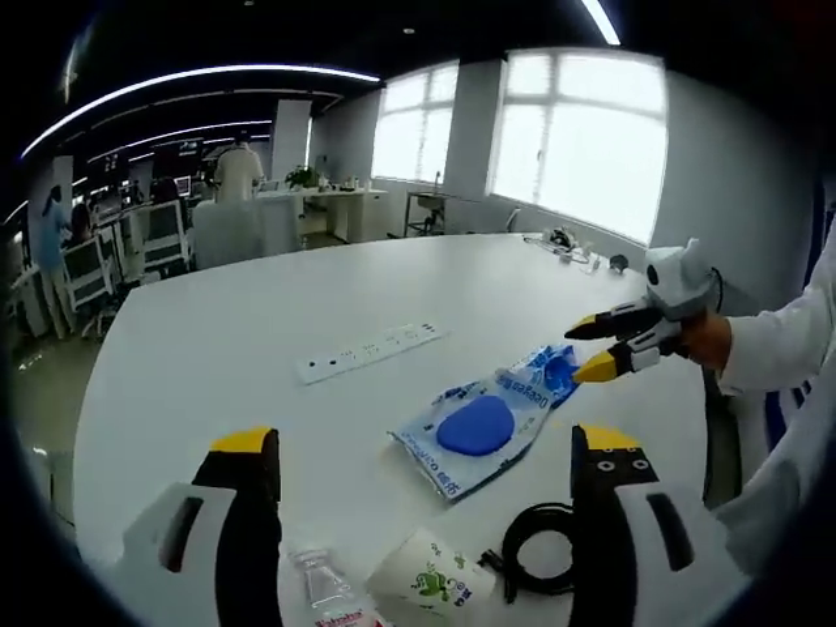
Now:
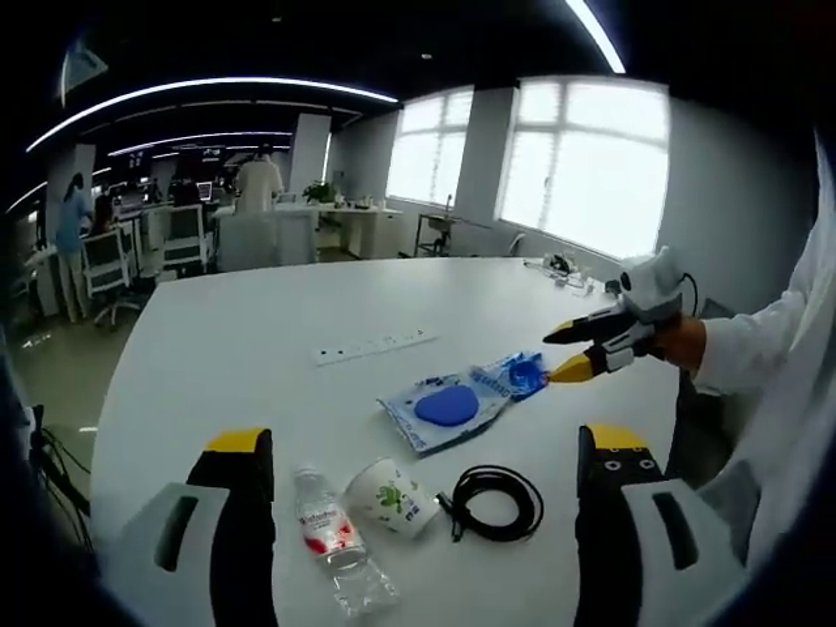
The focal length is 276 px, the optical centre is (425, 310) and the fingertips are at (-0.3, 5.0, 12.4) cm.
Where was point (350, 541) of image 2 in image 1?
out of view
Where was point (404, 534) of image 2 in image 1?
[452, 617]
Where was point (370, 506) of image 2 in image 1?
[406, 595]
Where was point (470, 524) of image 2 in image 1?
[524, 582]
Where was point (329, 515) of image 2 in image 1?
[353, 617]
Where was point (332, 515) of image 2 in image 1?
[357, 617]
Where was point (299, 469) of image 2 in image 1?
[302, 550]
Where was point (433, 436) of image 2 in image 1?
[465, 474]
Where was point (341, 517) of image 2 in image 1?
[369, 618]
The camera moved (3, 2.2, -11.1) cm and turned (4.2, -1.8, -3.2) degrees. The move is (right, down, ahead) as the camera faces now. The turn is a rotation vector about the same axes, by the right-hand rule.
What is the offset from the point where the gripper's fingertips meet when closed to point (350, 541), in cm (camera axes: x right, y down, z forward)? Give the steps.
Same point in image 1: out of view, so can't triangulate
Depth: about 16.6 cm
Right of the camera: about -6.4 cm
Down from the camera: about 19.6 cm
From the fingertips = (right, down, depth) - fingertips = (-6.4, 19.6, 16.6) - (-0.3, 5.0, 12.4) = (-6.1, 14.6, 4.2) cm
Between the fingers? no
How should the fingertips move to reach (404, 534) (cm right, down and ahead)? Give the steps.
Same point in image 1: (452, 617)
Lens distortion: too large to triangulate
Depth: about 19.7 cm
Right of the camera: about -2.0 cm
Down from the camera: about 21.3 cm
From the fingertips = (right, down, depth) - fingertips = (-2.0, 21.3, 19.7) - (-0.3, 5.0, 12.4) = (-1.7, 16.3, 7.3) cm
Between the fingers? no
